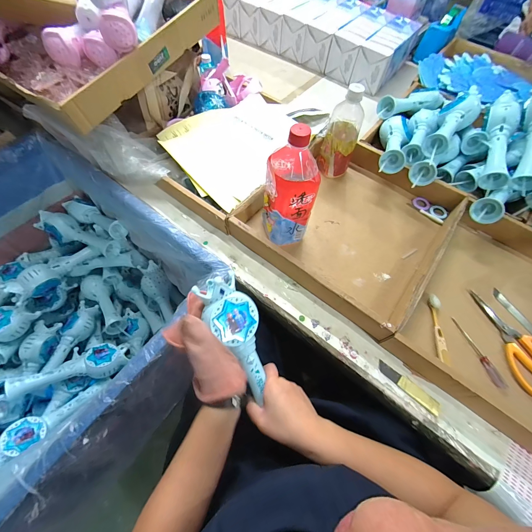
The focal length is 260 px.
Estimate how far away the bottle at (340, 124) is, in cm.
55.4
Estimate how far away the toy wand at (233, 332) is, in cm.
36.6
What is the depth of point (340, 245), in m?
0.506
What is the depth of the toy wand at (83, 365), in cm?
60.4
